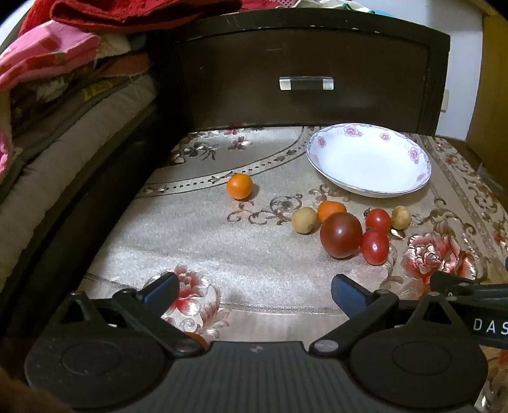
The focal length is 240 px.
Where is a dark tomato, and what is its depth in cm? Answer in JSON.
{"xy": [341, 230], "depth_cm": 20.1}
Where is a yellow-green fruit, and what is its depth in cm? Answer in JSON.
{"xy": [304, 220], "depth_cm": 23.6}
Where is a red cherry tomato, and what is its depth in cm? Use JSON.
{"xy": [374, 247], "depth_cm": 19.8}
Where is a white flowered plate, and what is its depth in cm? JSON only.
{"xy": [371, 161], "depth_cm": 31.2}
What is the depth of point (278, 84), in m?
0.358
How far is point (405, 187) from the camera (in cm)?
25.9
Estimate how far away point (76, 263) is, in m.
0.223
